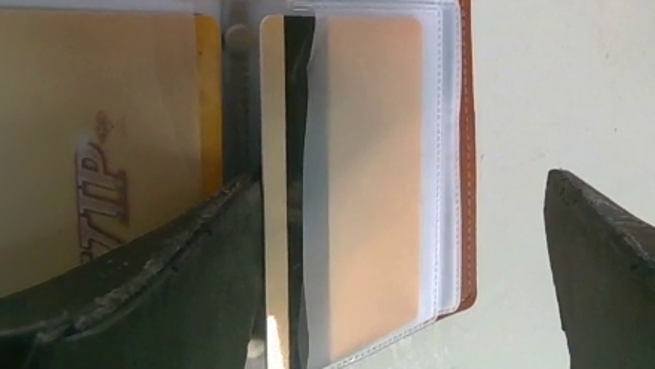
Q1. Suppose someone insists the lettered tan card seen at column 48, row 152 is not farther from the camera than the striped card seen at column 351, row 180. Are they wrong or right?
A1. Right.

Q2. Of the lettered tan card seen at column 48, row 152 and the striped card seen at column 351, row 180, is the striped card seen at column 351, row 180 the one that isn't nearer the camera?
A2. Yes.

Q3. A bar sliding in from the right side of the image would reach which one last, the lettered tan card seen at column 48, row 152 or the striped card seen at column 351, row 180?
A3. The lettered tan card.

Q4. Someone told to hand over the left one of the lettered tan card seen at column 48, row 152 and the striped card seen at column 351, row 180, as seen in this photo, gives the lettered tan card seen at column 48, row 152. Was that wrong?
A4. No.

